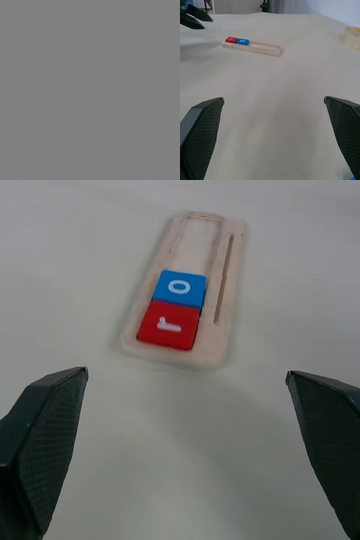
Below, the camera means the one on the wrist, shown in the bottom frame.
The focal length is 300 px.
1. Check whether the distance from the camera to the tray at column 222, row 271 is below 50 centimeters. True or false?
True.
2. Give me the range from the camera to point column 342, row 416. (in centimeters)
About 7.3 centimeters.
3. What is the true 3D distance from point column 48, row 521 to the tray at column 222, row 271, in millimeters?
About 205 millimeters.
